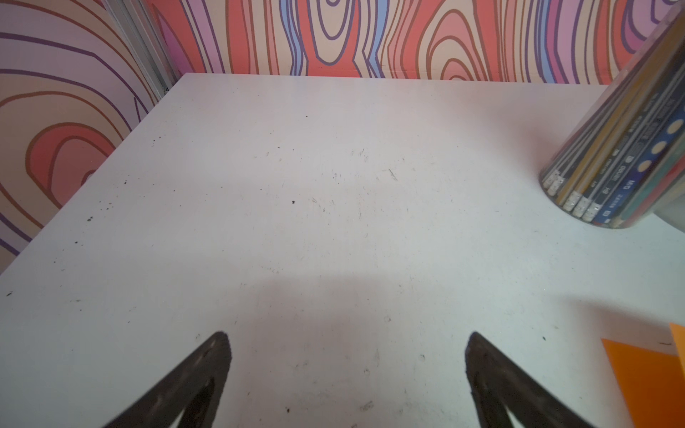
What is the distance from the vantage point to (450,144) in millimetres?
282

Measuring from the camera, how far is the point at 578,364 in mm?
150

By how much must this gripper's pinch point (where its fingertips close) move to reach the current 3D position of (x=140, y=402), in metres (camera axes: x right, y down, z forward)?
(-0.054, -0.003, -0.033)

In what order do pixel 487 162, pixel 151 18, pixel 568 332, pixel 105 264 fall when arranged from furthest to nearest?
pixel 151 18 > pixel 487 162 > pixel 105 264 > pixel 568 332

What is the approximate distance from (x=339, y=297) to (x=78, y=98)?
37.1 cm

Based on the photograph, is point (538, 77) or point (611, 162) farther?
point (538, 77)

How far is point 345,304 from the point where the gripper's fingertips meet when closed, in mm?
75

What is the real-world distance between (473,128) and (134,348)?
378 mm

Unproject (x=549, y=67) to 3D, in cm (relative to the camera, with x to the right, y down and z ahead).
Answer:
(33.8, -22.0, 39.1)

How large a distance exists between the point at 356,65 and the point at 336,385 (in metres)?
0.403

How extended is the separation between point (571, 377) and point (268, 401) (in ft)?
0.597

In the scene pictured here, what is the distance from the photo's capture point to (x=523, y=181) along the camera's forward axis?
248 millimetres

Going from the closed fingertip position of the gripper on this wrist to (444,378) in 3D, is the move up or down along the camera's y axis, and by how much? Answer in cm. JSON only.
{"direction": "down", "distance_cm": 4.4}

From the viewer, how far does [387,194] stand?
0.234 m

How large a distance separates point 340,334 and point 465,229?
134mm

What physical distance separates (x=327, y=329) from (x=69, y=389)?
0.151m

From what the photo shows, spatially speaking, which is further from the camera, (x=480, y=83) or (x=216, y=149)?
(x=480, y=83)

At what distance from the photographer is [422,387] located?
0.141 meters

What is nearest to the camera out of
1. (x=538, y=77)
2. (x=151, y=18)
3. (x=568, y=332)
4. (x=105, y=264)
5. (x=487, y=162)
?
(x=568, y=332)

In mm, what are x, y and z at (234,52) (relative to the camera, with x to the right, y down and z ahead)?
(-172, -234, 377)

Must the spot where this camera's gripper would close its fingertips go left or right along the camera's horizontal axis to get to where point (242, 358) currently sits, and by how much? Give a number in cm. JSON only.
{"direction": "left", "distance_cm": 6.3}

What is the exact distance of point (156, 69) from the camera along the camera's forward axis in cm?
37.1

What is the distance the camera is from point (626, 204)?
0.644ft

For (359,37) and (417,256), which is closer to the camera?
(417,256)

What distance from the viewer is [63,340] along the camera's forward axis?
15.3 cm

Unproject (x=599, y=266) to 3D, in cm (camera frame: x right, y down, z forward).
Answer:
(20.4, 4.2, 19.0)

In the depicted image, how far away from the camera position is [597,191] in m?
0.202
